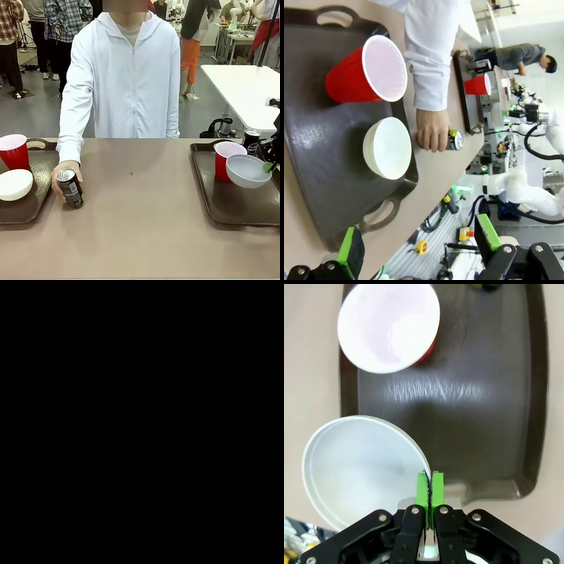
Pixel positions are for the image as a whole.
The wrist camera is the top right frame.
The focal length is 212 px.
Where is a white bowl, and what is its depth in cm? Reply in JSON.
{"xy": [387, 147], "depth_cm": 37.6}
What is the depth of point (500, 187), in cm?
102.0
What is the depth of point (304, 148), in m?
0.282
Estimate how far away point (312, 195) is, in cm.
28.8
